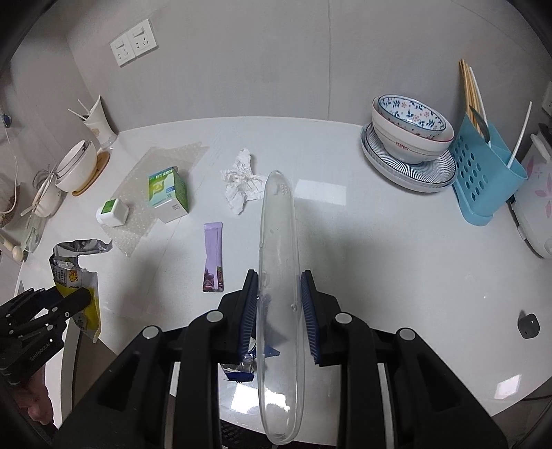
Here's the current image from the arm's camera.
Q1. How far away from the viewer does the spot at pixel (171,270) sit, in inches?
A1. 10.8 inches

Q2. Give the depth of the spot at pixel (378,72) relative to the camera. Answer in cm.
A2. 28.6 centimeters

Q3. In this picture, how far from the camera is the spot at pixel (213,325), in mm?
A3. 71 millimeters

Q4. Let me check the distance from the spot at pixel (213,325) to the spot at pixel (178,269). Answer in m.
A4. 0.237 meters

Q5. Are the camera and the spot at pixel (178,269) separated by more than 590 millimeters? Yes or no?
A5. no

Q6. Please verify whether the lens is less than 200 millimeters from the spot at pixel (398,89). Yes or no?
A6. no

